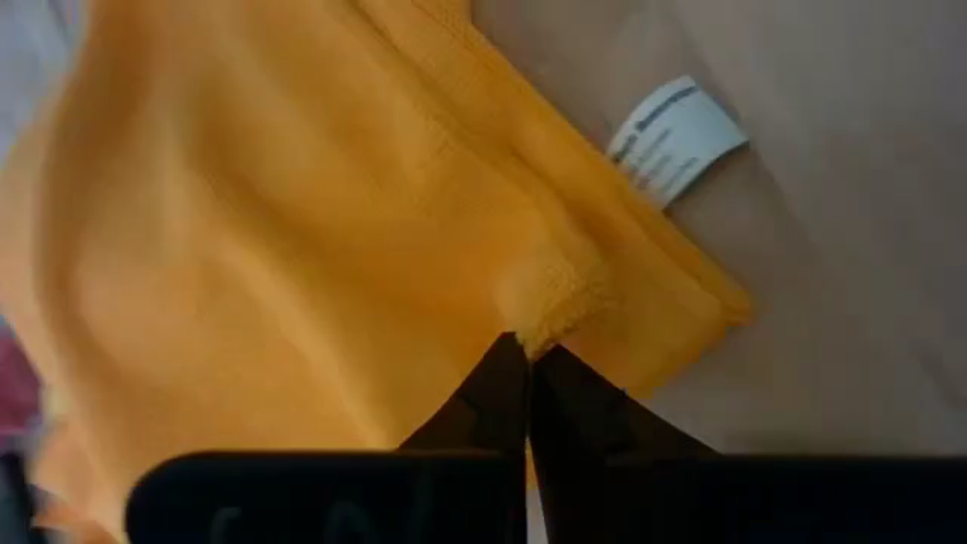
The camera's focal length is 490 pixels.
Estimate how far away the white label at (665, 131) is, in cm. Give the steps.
True size ≈ 2.1 cm
Edges: (641, 104), (701, 172)
Size in pixels = √((701 - 641)² + (172 - 104)²) = 91 px
Depth = focal length · true size / size in pixels = 490 · 2.1 / 91 = 11.3 cm
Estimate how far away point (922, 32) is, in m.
0.090
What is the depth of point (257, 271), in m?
0.152
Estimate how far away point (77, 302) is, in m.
0.183
